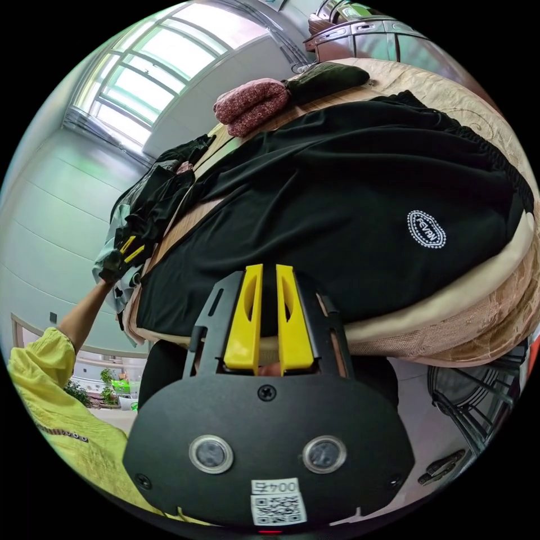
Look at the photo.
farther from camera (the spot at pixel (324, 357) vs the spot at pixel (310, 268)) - the spot at pixel (310, 268)
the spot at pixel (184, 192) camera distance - 583 mm
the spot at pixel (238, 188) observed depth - 319 mm
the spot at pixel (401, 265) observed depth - 124 mm
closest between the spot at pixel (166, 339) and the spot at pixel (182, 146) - the spot at pixel (166, 339)
